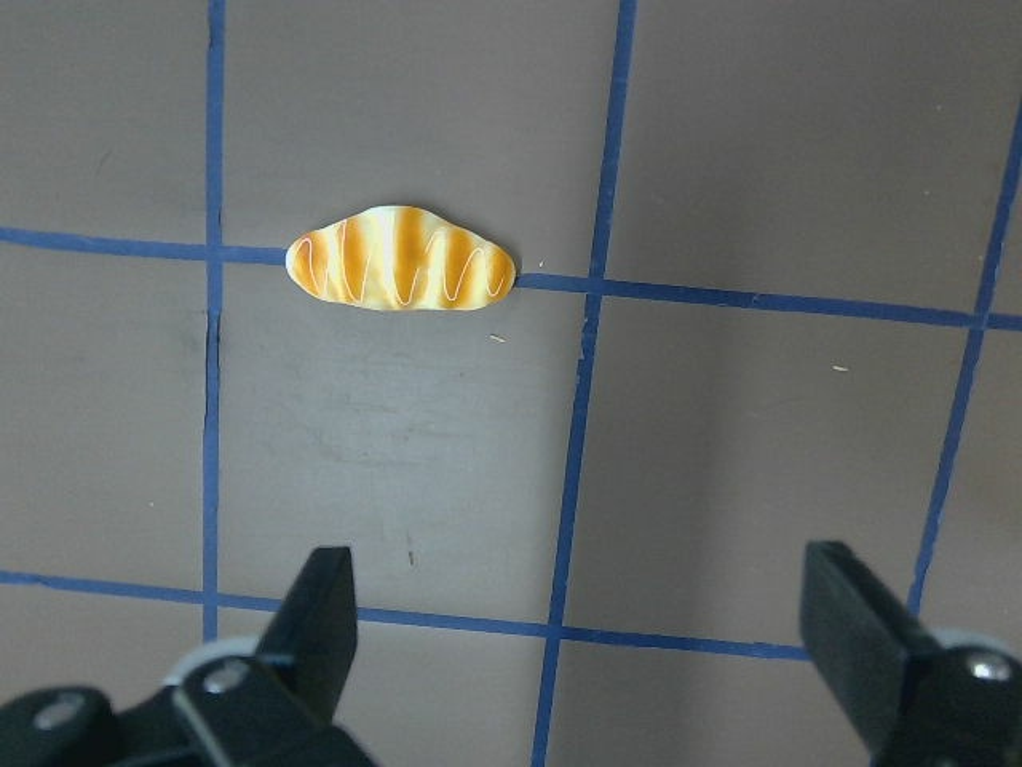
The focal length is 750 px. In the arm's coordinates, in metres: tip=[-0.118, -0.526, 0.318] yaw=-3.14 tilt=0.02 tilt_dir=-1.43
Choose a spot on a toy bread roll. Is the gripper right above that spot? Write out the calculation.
Toy bread roll: pixel (392, 256)
Spot straight below the gripper: (555, 350)
Error right in the picture ≈ -0.095 m
Error up in the picture ≈ 0.060 m
Picture right, in the arm's axes = (cos(yaw), sin(yaw)) = (cos(-3.14), sin(-3.14)) = (-1.000, -0.002)
Picture up, in the arm's axes = (-sin(yaw), cos(yaw)) = (0.002, -1.000)
Move = error right × picture right + error up × picture up = -0.095 × (-1.000, -0.002) + 0.060 × (0.002, -1.000) = (0.095, -0.060) m
Goal = tip + move = (-0.118, -0.526) + (0.095, -0.060) = (-0.023, -0.586) m
Distance to move = √(0.095² + (-0.060)²) = 0.112 m
Lined up (within 0.02 m)? 0.112 ≥ 0.02, so no
